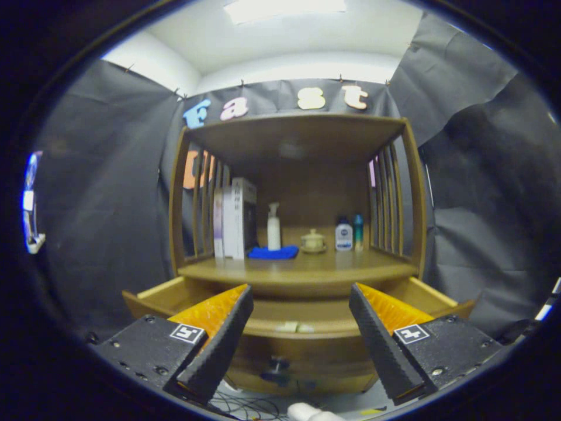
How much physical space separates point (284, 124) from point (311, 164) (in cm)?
30.1

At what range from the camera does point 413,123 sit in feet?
2.37

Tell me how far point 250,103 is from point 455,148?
1230mm

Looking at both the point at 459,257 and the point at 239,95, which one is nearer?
the point at 459,257

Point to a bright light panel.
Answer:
(285, 9)

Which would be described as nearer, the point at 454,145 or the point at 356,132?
the point at 356,132

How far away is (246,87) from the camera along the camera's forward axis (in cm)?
103.6

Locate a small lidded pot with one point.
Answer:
[312, 241]

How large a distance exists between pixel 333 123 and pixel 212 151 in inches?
15.00

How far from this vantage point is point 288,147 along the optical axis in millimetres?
544

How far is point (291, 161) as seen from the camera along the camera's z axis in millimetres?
659

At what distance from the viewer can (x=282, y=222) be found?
0.69 metres

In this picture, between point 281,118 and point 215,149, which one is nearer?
point 281,118

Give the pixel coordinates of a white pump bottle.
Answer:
[274, 227]

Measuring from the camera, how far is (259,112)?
39.67 inches

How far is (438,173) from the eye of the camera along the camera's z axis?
0.72m

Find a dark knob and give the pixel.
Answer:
(279, 366)

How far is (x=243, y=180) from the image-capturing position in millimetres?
555

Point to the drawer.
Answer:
[300,313]

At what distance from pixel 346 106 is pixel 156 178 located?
4.423 ft

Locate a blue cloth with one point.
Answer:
(280, 254)

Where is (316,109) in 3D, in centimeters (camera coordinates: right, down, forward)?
(19.2, -69.5, 95.2)

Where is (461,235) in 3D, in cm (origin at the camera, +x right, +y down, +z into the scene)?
(83.4, 13.2, 55.5)
